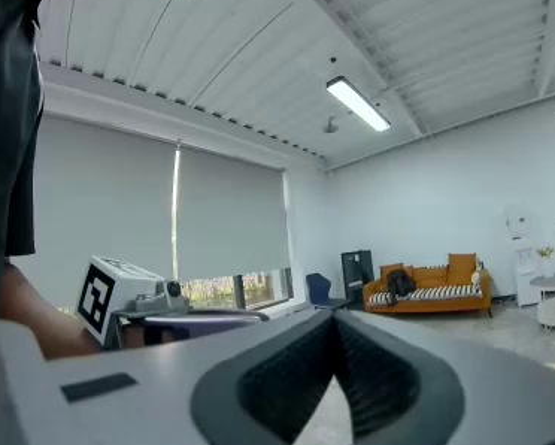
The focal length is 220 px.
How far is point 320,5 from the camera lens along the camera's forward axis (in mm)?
1156

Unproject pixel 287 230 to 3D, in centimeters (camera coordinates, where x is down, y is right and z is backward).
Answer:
(13.4, 15.1, -367.5)

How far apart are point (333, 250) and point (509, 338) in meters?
3.160

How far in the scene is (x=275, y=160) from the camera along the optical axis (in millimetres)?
3609

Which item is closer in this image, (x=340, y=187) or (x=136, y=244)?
(x=136, y=244)

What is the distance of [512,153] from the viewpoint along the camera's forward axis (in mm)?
1930

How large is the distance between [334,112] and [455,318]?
3.154 meters

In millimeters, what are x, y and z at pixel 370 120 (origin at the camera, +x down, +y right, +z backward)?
(-1186, 1030, -2261)

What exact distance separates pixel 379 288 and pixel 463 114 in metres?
3.008

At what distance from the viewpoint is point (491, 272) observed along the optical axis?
2.172 meters

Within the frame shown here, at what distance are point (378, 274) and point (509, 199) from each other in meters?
2.415

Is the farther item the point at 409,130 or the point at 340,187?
the point at 340,187

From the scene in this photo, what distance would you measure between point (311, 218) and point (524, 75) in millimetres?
3953

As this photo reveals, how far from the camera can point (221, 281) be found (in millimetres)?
2960

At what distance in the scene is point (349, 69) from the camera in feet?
6.298

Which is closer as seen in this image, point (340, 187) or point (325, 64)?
point (325, 64)

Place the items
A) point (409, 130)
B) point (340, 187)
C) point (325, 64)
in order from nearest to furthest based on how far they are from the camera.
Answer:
point (325, 64) → point (409, 130) → point (340, 187)

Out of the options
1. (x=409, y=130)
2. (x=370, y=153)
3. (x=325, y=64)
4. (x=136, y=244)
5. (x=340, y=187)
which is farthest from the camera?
(x=340, y=187)

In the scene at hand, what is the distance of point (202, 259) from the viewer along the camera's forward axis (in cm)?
275.6

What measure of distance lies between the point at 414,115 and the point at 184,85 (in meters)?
2.991

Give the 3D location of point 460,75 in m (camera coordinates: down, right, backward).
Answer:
(-1.737, 2.036, -1.715)

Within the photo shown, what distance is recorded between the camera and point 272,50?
1746 mm

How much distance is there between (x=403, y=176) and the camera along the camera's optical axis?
10.650ft
